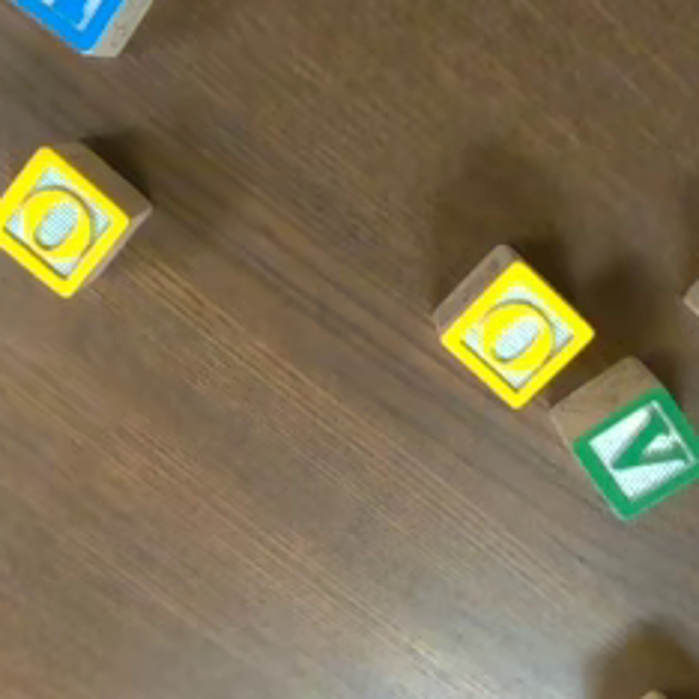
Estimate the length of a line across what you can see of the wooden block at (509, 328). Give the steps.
True size ≈ 2.9 cm
Edges: (472, 369), (548, 288)
Apparent size = √((548 − 472)² + (369 − 288)²) = 111 px
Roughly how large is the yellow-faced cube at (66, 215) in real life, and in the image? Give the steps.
True size ≈ 3.5 cm
Edges: (25, 264), (106, 169)
Apparent size = √((106 − 25)² + (264 − 169)²) = 125 px
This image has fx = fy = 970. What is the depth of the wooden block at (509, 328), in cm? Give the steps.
Distance = focal length × true size / apparent size = 970 × 2.9 / 111 = 25.3 cm
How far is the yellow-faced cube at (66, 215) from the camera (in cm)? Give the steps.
Distance = focal length × true size / apparent size = 970 × 3.5 / 125 = 27.2 cm
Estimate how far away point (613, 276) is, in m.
0.285
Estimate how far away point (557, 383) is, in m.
0.295
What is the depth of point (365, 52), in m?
0.272
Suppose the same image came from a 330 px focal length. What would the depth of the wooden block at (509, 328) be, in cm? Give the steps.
Distance = focal length × true size / apparent size = 330 × 2.9 / 111 = 8.6 cm
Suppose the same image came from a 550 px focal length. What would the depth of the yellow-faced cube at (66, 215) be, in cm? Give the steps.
Distance = focal length × true size / apparent size = 550 × 3.5 / 125 = 15.4 cm
